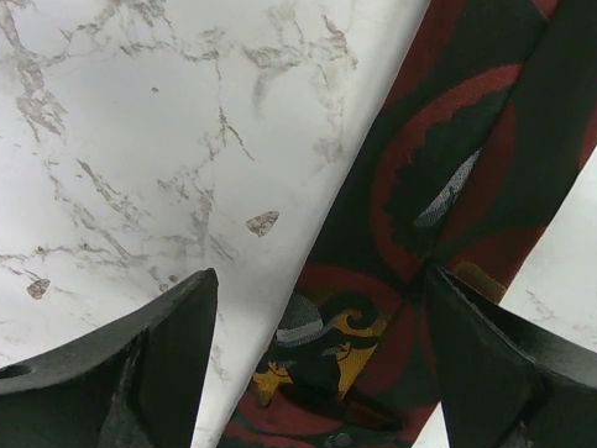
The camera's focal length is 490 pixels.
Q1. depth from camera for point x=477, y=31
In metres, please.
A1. around 0.113 m

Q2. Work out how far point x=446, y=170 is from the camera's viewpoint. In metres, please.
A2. around 0.129 m

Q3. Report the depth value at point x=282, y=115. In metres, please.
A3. around 0.133 m

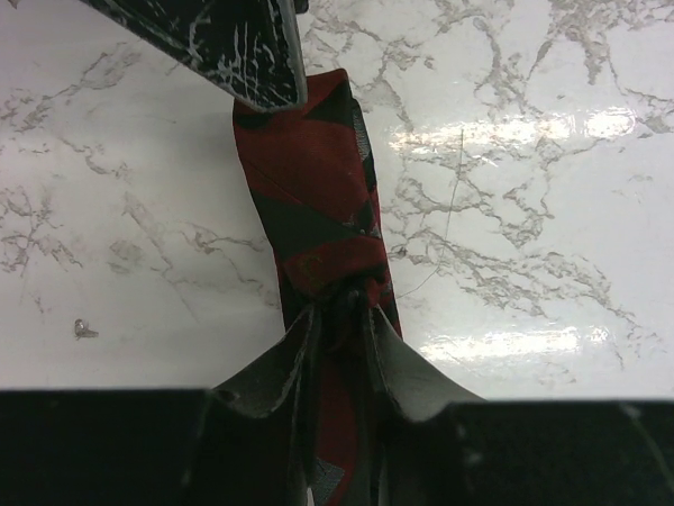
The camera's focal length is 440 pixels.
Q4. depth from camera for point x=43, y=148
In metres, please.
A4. around 0.160 m

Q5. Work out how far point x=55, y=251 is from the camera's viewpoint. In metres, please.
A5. around 0.163 m

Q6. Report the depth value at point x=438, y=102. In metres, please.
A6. around 0.151 m

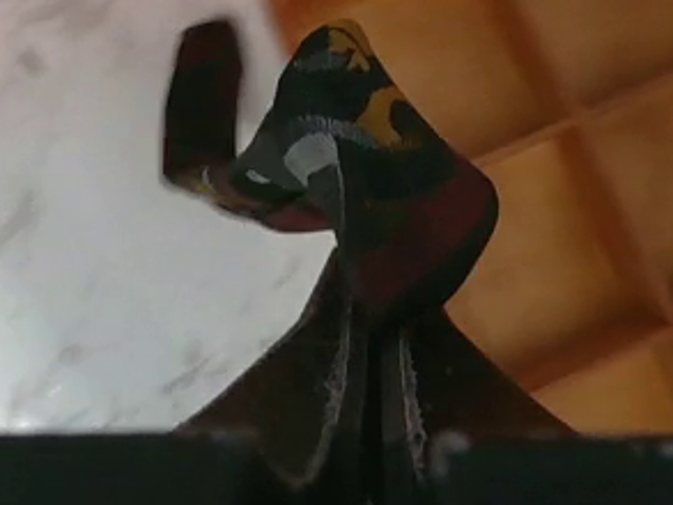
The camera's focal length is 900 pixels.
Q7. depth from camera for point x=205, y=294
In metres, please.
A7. around 0.371 m

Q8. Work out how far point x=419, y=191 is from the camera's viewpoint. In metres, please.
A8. around 0.121 m

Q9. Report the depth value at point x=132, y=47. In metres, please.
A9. around 0.373 m

